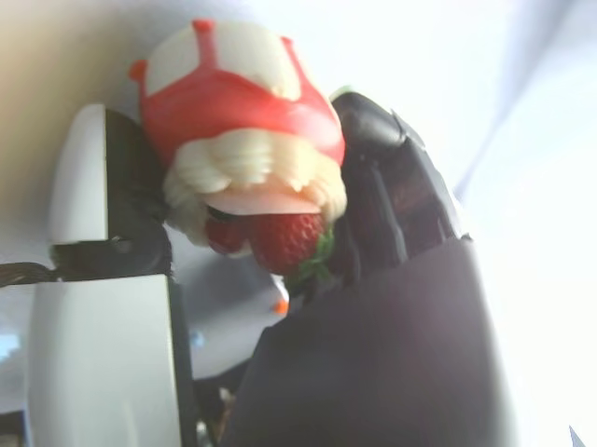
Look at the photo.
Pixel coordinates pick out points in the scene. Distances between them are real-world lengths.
How far is the point at (x=19, y=233) away from the point at (x=43, y=43)? Roughly is fine. Reply in plain English.
Answer: Taking depth into account, the point at (x=19, y=233) and the point at (x=43, y=43) are 10 centimetres apart.
How far is the point at (x=53, y=66) away from the point at (x=15, y=37)? Roughly is fine. Reply in plain English.
Answer: Taking depth into account, the point at (x=53, y=66) and the point at (x=15, y=37) are 1 centimetre apart.
How far is the point at (x=528, y=80) away from the point at (x=6, y=304)? Roughly is fine. Reply in plain English.
Answer: Taking depth into account, the point at (x=528, y=80) and the point at (x=6, y=304) are 41 centimetres apart.
Guess how far the point at (x=528, y=80) is from the lens. Roughly is fine. Reply in plain English.
Answer: As far as I can tell, the point at (x=528, y=80) is 26 centimetres from the camera.
Which is closer to the camera if you compare the point at (x=6, y=304) and the point at (x=15, y=37)? Reply in plain English.
Answer: Of the point at (x=6, y=304) and the point at (x=15, y=37), the shallower in depth is the point at (x=15, y=37).
The point at (x=53, y=66) — depth? Roughly is fine. Reply in plain English.
Answer: From the viewpoint of this photo, the point at (x=53, y=66) is 10 centimetres away.
